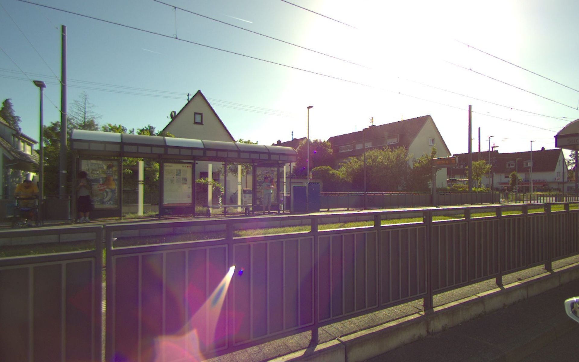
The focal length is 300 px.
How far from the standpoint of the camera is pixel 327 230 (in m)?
9.42

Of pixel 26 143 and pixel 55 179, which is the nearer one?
pixel 55 179

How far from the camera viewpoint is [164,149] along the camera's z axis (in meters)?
10.6

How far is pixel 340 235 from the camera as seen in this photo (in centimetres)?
882

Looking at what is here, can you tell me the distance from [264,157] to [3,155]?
20.9 m

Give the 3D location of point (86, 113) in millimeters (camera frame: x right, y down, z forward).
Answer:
(-18389, -6006, 26563)

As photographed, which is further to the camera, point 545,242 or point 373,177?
point 373,177

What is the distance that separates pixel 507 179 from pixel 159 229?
79110 mm

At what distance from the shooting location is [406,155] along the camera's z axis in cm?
4158

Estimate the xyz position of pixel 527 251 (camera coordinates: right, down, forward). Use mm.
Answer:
(3341, 931, 4202)

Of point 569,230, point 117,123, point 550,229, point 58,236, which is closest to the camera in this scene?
point 550,229

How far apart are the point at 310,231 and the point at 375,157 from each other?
2507 centimetres

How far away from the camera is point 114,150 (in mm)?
11409

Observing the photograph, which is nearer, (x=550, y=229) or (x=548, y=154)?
(x=550, y=229)

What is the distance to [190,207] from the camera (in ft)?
41.9

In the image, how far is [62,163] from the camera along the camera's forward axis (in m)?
17.8

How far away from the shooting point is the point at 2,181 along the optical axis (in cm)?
2059

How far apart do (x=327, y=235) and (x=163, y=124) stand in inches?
856

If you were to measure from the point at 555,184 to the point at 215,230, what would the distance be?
8427 centimetres

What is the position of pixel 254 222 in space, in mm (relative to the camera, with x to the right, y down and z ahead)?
(-1419, 1451, 11330)

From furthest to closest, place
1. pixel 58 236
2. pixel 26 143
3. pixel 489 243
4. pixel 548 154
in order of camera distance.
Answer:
1. pixel 548 154
2. pixel 26 143
3. pixel 58 236
4. pixel 489 243

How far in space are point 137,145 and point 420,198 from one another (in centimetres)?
1791

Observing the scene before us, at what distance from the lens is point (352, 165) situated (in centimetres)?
3241
